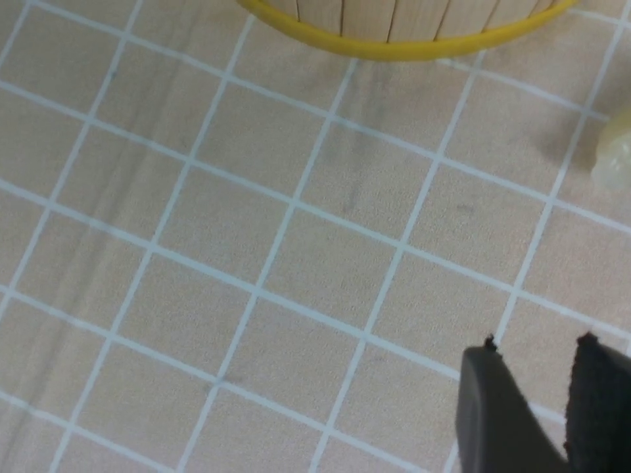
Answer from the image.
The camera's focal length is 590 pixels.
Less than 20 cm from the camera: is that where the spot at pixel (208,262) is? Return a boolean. false
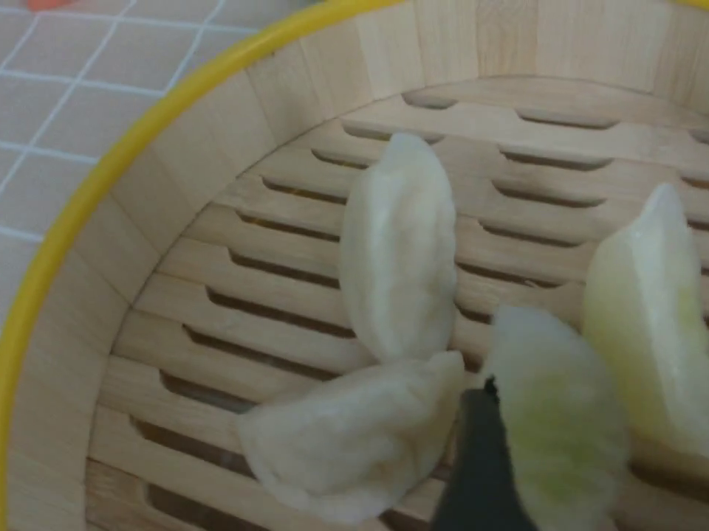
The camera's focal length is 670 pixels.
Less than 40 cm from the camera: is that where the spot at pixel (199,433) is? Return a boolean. true
